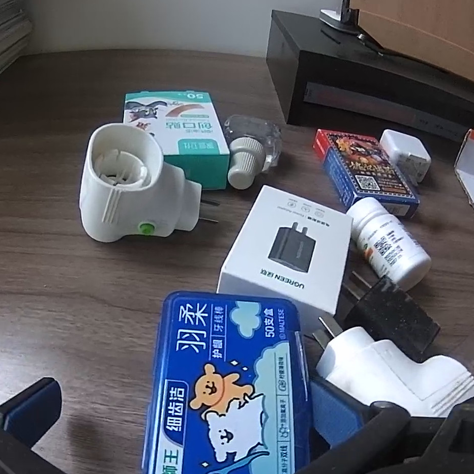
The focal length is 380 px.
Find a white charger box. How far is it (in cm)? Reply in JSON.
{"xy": [287, 247], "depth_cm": 18.6}
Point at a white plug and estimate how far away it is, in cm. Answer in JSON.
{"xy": [388, 369], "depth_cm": 12.7}
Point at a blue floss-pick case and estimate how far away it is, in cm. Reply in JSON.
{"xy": [228, 395], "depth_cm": 12.7}
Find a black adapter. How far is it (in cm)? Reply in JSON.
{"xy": [396, 319], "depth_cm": 16.7}
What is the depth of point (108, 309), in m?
0.194
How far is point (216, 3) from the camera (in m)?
0.393
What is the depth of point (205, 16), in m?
0.410
